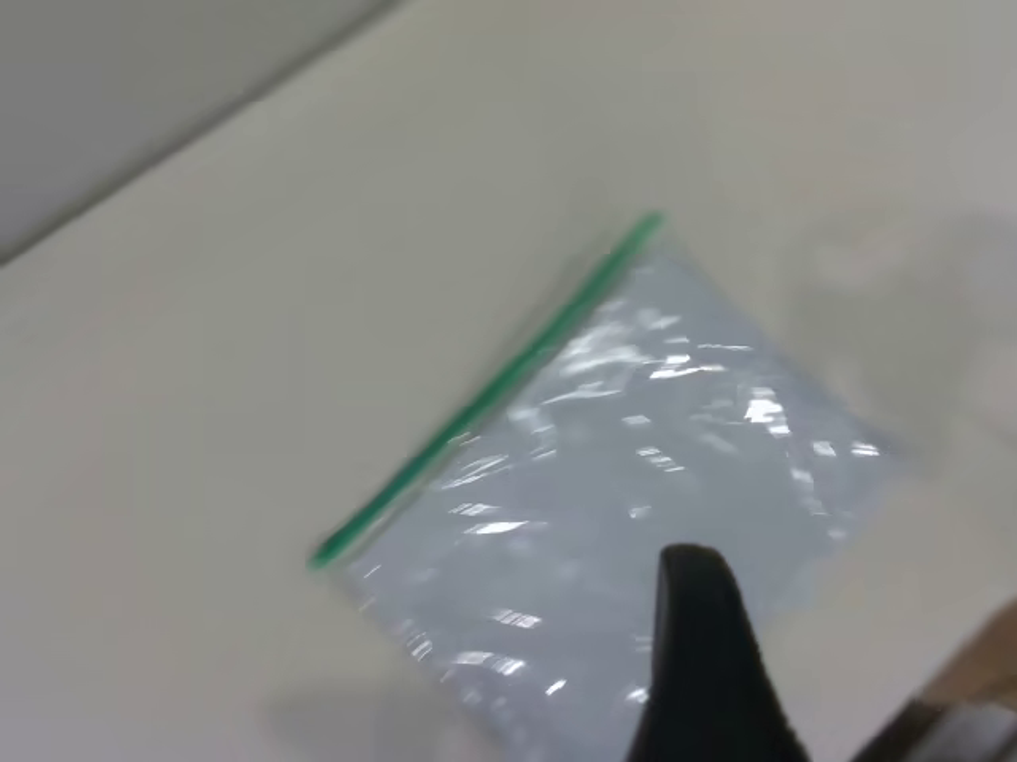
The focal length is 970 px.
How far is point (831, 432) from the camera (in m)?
0.66
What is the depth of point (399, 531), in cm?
61.3
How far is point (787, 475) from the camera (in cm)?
64.6
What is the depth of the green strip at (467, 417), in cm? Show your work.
Actual size ~ 33.3 cm
Opposite edges: (320, 567), (662, 220)
Size in the image = sqrt((662 - 320)**2 + (567 - 220)**2) = 487 px
Distance from the camera = focal length * actual size / size in the image = 970 * 33.3 / 487 = 66.3 cm
